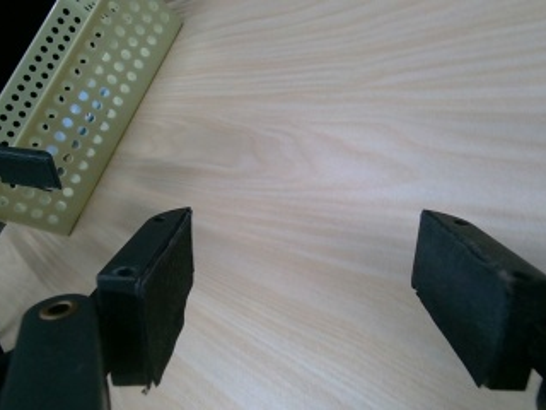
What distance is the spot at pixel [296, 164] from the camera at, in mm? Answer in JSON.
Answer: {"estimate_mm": 220}
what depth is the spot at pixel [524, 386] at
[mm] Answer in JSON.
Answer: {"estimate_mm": 70}
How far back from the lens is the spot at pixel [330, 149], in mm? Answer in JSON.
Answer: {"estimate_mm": 208}
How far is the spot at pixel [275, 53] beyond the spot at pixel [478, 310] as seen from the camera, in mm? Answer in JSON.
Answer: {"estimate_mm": 203}
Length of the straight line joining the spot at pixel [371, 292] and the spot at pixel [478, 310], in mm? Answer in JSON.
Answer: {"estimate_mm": 89}
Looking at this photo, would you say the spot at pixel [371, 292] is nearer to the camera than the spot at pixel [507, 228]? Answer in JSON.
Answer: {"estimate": false}
